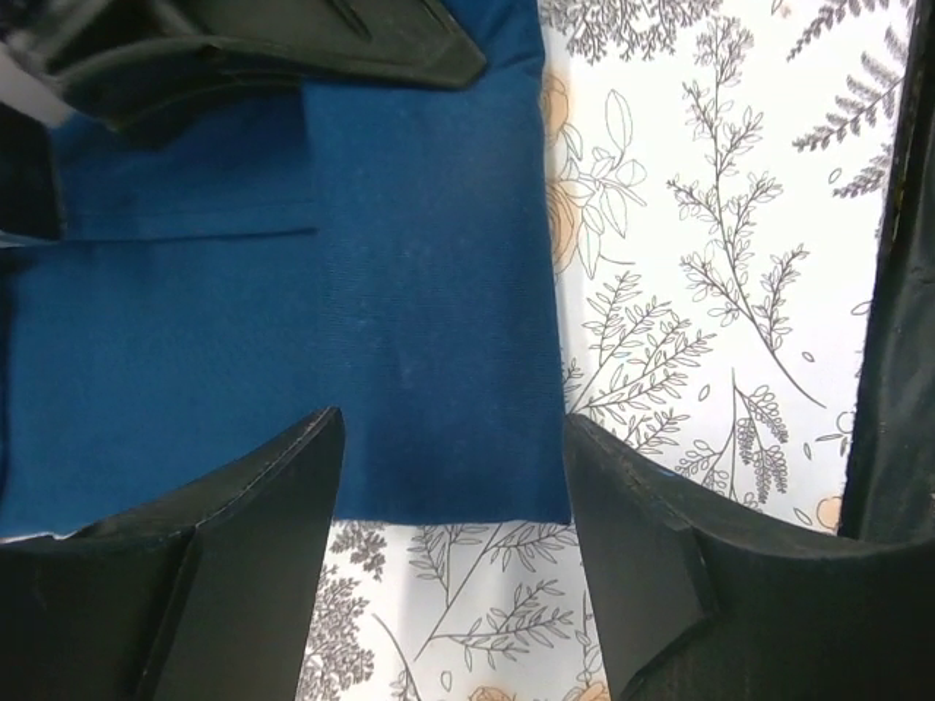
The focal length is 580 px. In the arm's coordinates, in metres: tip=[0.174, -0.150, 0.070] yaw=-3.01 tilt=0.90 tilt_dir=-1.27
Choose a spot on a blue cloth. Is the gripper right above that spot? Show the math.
Blue cloth: at (336, 244)
Going straight down, the gripper lands at: (476, 412)
Error right in the image ≈ -0.046 m
Error up in the image ≈ 0.055 m
Image right, in the arm's axes = (cos(yaw), sin(yaw)) = (cos(-3.01), sin(-3.01)) = (-0.991, -0.131)
Image up, in the arm's axes = (-sin(yaw), cos(yaw)) = (0.131, -0.991)
Move = error right × image right + error up × image up = -0.046 × (-0.991, -0.131) + 0.055 × (0.131, -0.991) = (0.053, -0.048) m
New position = tip + move = (0.174, -0.150) + (0.053, -0.048) = (0.227, -0.198) m
Distance to move = √(0.053² + (-0.048)²) = 0.072 m
Lined up (within 0.02 m)? 0.072 ≥ 0.02, so no
